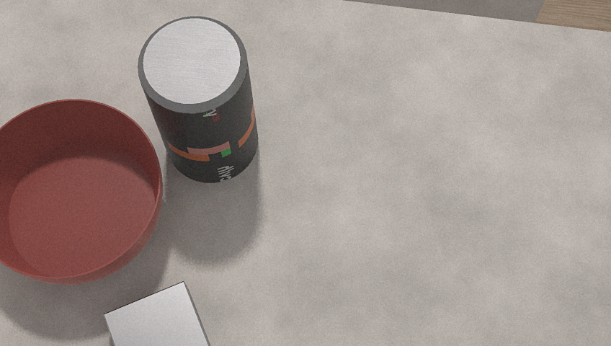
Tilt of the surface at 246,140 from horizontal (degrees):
90 deg
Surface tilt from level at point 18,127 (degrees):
85 deg
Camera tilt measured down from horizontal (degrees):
68 deg
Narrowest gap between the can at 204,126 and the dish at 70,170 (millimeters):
8 mm
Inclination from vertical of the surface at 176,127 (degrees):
0 deg
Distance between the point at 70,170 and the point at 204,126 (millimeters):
140 mm
